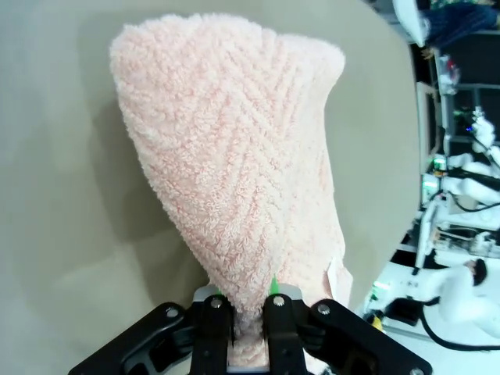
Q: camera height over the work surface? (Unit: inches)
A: 6.5
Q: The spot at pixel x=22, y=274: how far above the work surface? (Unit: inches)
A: 0.0
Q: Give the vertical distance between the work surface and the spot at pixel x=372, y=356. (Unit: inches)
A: 5.8
